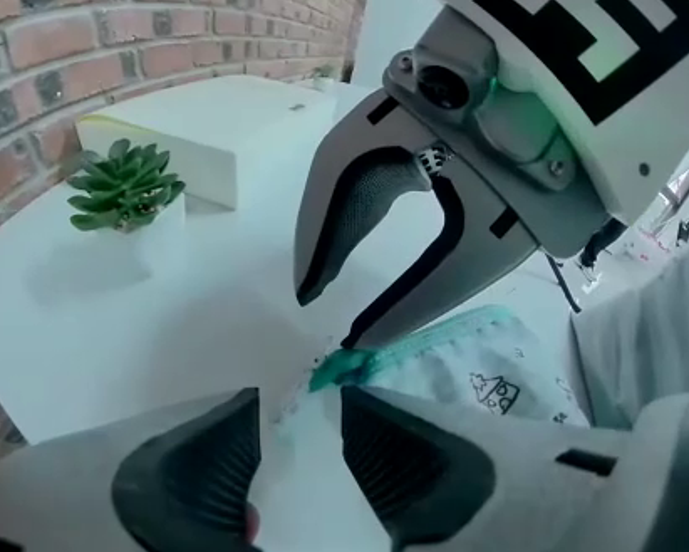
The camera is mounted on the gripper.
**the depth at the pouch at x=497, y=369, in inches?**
5.7 inches

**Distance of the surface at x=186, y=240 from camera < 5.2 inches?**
No

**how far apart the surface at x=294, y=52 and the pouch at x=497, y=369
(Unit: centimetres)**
95.6 centimetres

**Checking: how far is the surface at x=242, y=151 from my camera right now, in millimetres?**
182 millimetres

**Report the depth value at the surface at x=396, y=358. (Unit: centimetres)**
13.7 centimetres

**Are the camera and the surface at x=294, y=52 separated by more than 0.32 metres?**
Yes

